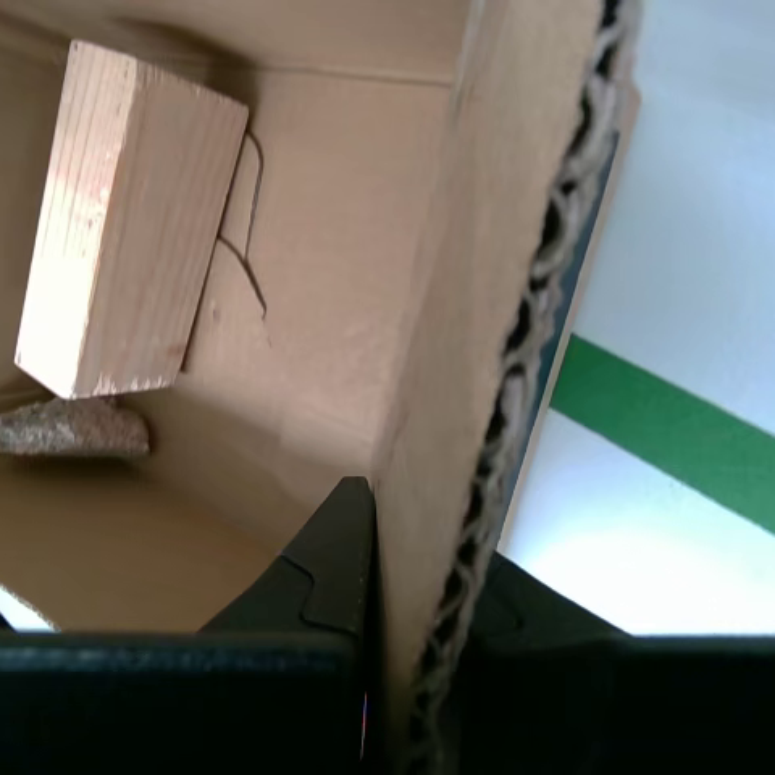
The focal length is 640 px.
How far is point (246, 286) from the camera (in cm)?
26.2
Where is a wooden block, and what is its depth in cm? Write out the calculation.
Location: (147, 141)
Opposite edges: (101, 395), (161, 69)
Size in pixels = sqrt((161 - 101)^2 + (395 - 69)^2) = 331 px
Actual size: about 12.1 cm
Depth = focal length * actual size / size in pixels = 640 * 12.1 / 331 = 23.4 cm
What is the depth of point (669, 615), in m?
0.20
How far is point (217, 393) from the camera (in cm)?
27.9
